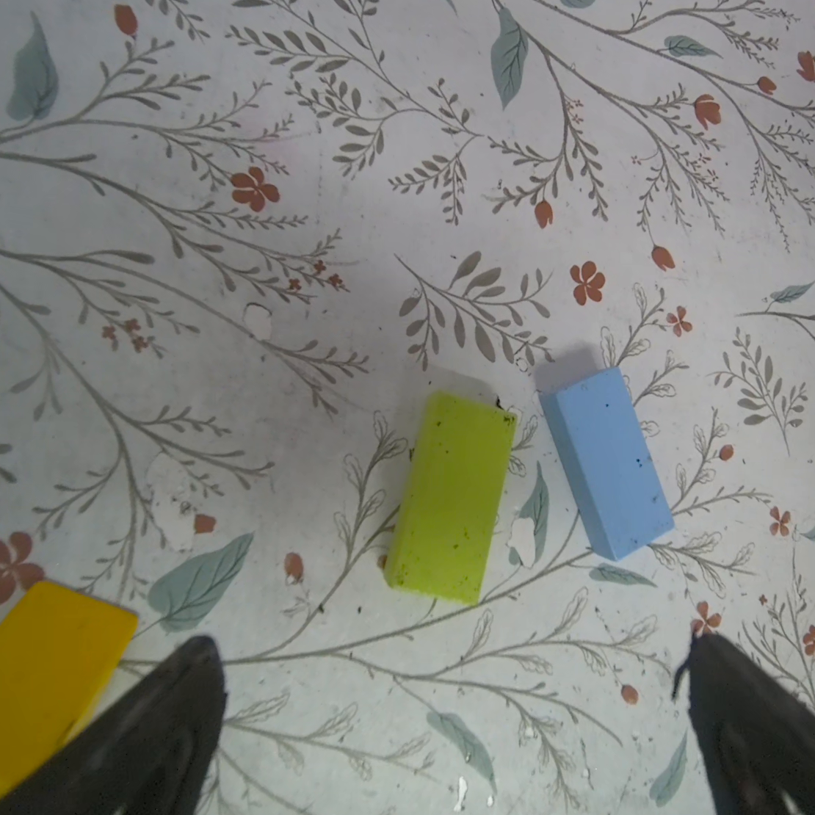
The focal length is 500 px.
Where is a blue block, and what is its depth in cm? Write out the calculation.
Position in the image: (593, 421)
Opposite edges: (579, 382), (638, 549)
Span in the image = √((638 − 579)² + (549 − 382)²) = 177 px
Physical span ≈ 6.0 cm
Distance = focal length × physical span / span in the image = 500 × 6.0 / 177 = 16.9 cm
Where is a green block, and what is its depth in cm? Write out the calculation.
Position in the image: (437, 565)
Opposite edges: (407, 487), (497, 508)
Span in the image = √((497 − 407)² + (508 − 487)²) = 92 px
Physical span ≈ 3.1 cm
Distance = focal length × physical span / span in the image = 500 × 3.1 / 92 = 16.8 cm
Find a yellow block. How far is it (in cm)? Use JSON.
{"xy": [11, 706], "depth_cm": 11.9}
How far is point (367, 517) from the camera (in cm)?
16.8
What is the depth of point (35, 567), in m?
0.140
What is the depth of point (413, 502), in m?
0.158
